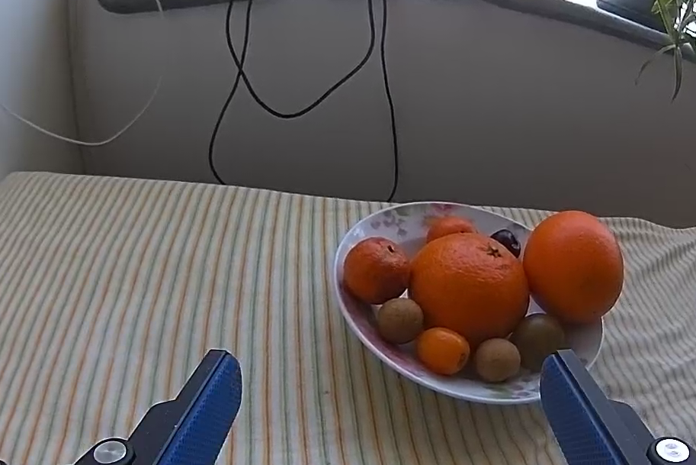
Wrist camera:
Would you say the large orange at (x=469, y=286) is wider than 20 cm?
no
Identify whichever of the plate at (x=402, y=224) and the large orange at (x=469, y=286) lies farther from the camera. Use a full sentence.
Depth comparison of the plate at (x=402, y=224) and the large orange at (x=469, y=286): the farther is the plate.
What is the Euclidean distance between the plate at (x=402, y=224) and the large orange at (x=469, y=286)? Roughly is fine. Use a full sentence.
The real-world distance between the plate at (x=402, y=224) and the large orange at (x=469, y=286) is approximately 10 cm.
